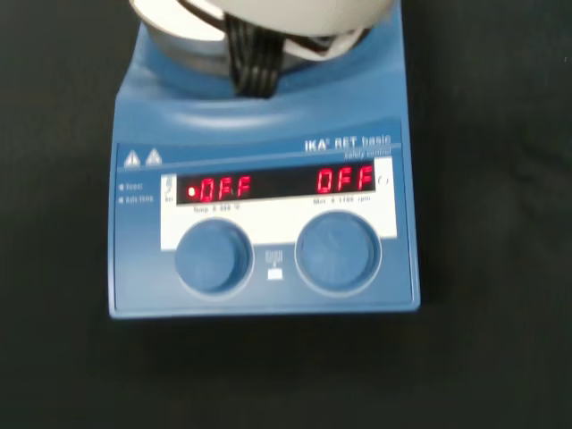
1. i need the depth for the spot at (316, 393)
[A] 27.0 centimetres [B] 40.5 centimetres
A
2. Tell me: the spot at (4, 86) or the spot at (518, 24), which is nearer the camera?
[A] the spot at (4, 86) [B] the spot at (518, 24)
B
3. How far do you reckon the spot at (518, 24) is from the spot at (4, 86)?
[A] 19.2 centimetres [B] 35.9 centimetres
B
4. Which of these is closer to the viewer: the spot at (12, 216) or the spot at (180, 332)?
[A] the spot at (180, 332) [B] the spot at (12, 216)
A
